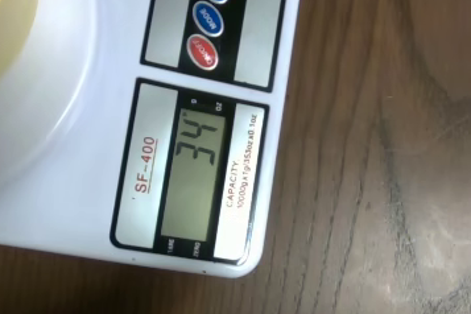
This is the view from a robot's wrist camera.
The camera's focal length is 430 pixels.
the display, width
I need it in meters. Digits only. 0.019
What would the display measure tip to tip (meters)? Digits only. 0.051
